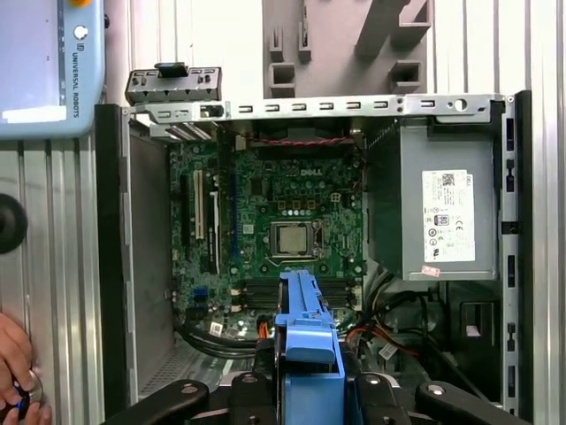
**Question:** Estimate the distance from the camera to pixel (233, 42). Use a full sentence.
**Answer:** Pixel (233, 42) appears at a camera distance of 458 millimetres.

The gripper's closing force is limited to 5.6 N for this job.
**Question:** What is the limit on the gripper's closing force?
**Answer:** 5.6 N

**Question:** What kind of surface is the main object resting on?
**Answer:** It is on a ridged, silver metal surface.

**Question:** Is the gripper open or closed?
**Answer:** The blue gripper fingers look closed together.

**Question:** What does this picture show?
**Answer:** A robot's wrist camera looks down into an open desktop computer case, with a green motherboard, a grey power supply and a blue gripper tool in view.

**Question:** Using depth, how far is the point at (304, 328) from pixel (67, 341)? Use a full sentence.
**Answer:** The distance from the point at (304, 328) to pixel (67, 341) is 480 millimetres.

